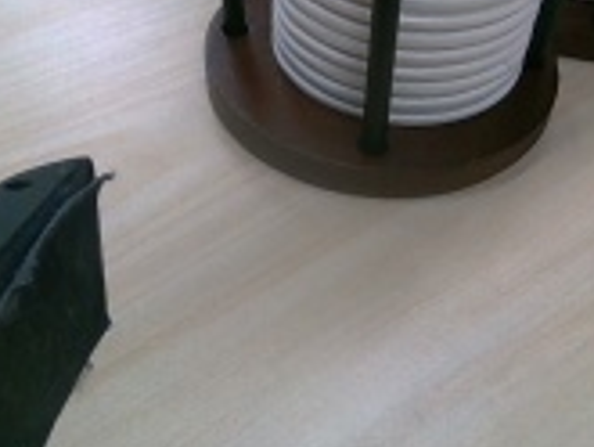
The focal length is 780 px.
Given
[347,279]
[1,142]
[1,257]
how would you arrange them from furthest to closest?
[1,142]
[347,279]
[1,257]

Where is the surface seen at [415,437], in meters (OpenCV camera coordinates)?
(0.025, 0.044, 0.166)

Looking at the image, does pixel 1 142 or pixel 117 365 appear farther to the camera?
pixel 1 142

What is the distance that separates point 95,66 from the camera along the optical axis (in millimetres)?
243

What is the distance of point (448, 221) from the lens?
20.5cm

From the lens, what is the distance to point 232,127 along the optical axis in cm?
22.0

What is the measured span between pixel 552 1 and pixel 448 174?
6.0cm

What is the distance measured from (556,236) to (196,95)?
111 mm

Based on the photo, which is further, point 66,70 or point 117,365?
point 66,70

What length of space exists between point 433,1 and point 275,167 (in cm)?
6.2

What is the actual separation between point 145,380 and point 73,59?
0.117 meters

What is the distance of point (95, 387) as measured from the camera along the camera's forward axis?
0.172 m

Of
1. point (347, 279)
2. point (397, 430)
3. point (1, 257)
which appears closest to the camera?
point (1, 257)

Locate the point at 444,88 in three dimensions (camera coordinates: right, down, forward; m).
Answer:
(0.039, -0.036, 0.202)

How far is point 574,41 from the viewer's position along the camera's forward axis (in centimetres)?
24.8

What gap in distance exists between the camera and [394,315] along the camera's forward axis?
186 mm

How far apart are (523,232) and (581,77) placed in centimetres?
7.4

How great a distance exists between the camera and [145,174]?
0.213 metres

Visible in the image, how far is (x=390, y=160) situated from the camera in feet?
0.669

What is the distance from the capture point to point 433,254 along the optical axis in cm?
19.8

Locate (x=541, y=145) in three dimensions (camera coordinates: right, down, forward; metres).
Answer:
(0.071, -0.023, 0.225)

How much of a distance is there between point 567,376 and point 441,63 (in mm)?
81
